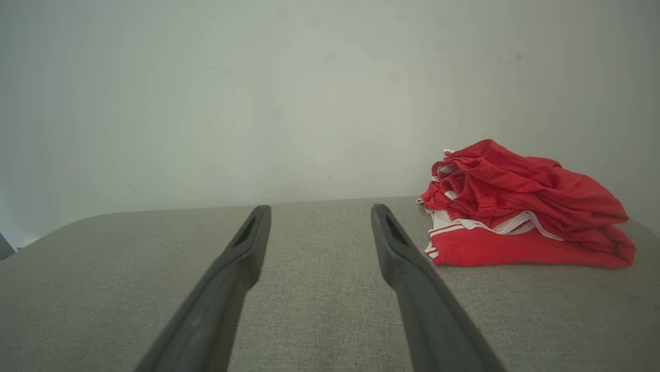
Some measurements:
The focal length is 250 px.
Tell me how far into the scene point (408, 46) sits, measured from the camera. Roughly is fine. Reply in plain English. The depth is 0.45 meters.
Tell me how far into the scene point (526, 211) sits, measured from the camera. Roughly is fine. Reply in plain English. The depth is 0.27 meters.
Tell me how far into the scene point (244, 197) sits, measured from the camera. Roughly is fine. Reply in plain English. The depth is 0.63 meters.
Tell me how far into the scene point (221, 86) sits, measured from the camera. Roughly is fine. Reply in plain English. The depth is 0.52 meters.
